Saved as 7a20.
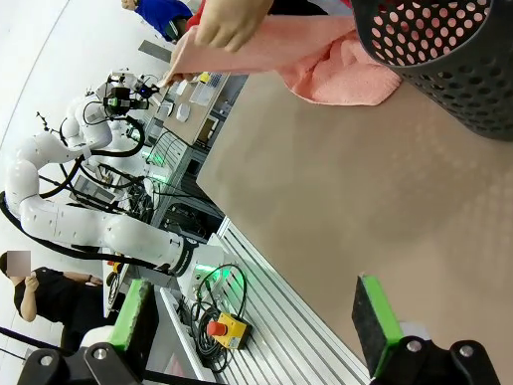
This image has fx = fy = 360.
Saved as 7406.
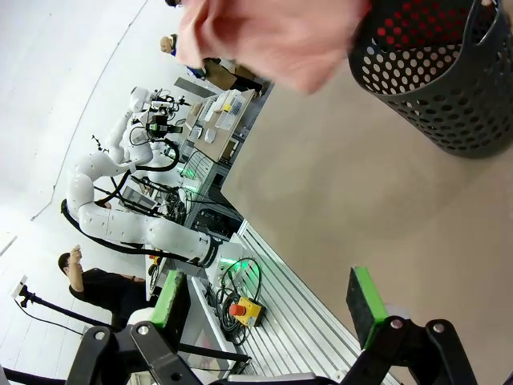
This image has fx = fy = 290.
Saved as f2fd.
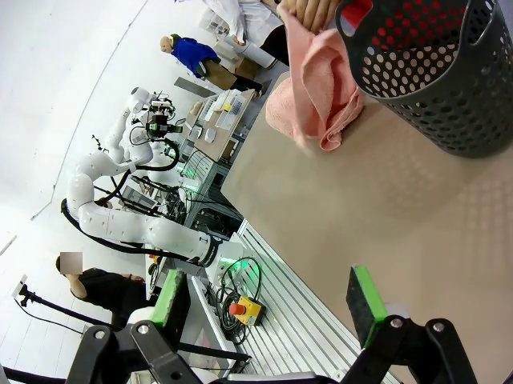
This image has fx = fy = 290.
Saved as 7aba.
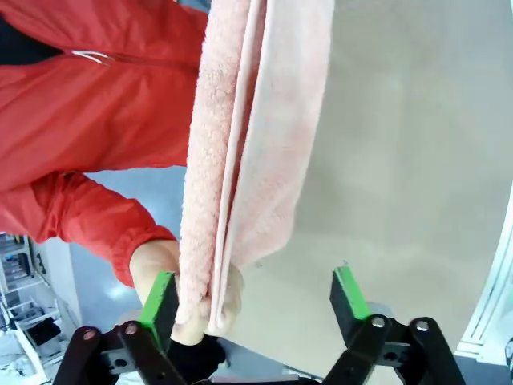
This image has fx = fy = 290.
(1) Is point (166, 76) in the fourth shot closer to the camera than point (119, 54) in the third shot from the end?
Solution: yep
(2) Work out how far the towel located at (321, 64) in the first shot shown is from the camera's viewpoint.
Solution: 0.82 m
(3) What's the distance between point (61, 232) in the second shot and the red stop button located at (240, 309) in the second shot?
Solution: 3.25 m
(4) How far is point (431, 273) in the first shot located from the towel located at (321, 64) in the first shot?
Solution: 0.58 m
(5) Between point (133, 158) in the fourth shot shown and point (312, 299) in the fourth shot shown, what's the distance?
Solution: 0.48 m
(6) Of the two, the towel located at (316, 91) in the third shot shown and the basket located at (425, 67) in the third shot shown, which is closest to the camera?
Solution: the basket
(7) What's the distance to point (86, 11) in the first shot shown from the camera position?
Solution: 2.92 m
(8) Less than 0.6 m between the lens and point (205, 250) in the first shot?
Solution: nope
